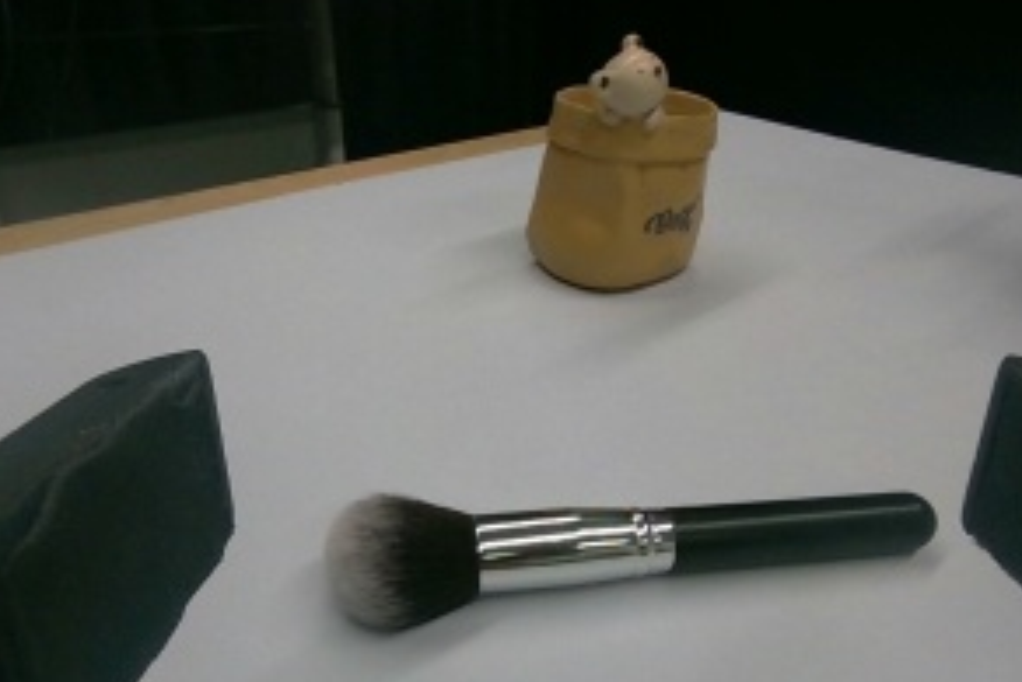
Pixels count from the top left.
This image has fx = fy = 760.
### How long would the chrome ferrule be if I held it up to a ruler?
~5 cm.

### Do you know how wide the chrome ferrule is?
~2 cm.

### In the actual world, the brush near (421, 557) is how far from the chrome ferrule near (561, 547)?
~3 cm.

